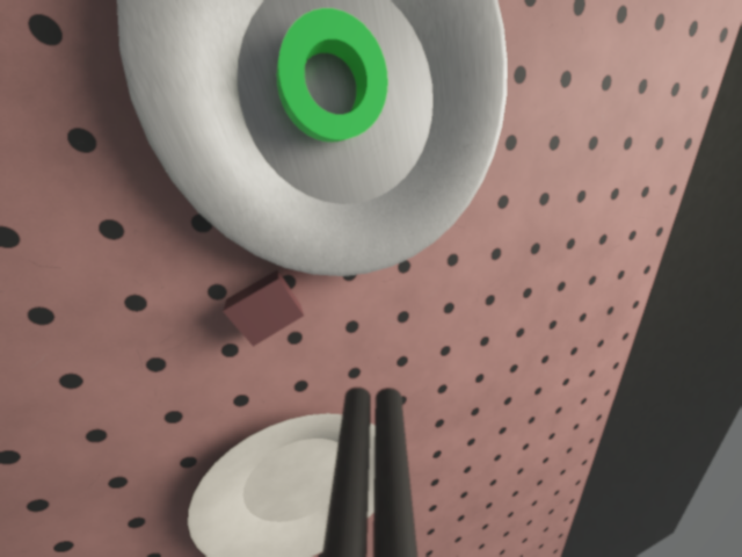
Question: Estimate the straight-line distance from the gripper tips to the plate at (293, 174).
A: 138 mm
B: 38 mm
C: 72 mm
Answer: A

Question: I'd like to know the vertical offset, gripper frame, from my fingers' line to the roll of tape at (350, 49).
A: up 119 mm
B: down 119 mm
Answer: A

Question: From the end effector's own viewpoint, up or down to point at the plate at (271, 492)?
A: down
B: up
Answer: A

